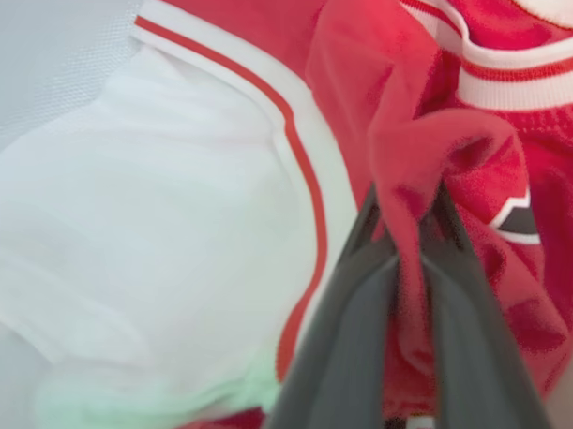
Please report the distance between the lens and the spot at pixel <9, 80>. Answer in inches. It's roughly 6.5 inches from the lens.
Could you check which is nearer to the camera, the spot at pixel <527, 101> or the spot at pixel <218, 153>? The spot at pixel <527, 101> is nearer the lens.
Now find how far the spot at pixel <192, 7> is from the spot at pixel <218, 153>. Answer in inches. Estimated: 2.2 inches.
